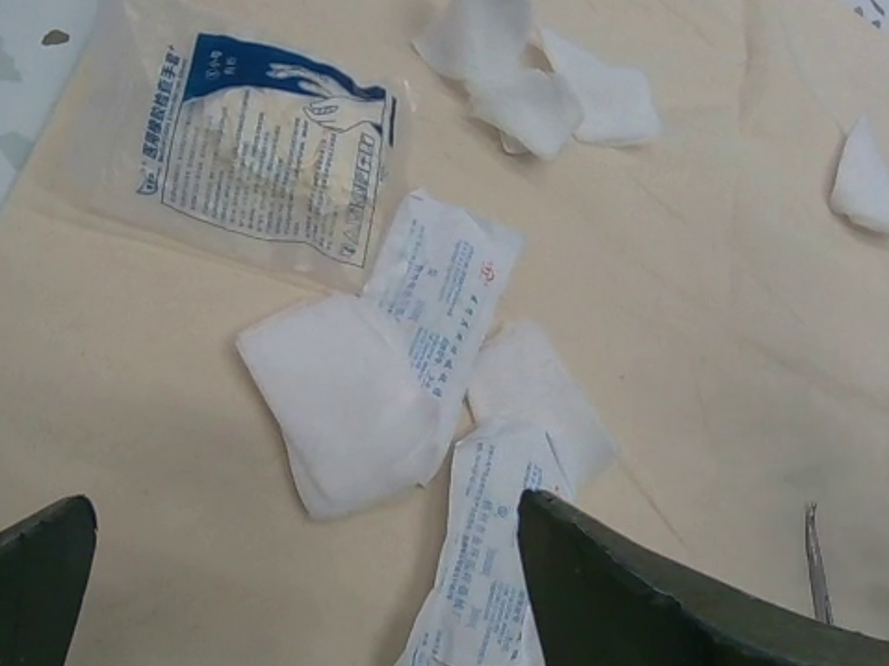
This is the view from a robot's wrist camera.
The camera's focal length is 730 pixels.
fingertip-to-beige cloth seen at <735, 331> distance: 27.9 cm
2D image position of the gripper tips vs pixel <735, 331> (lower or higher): lower
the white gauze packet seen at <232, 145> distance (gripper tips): 16.0 cm
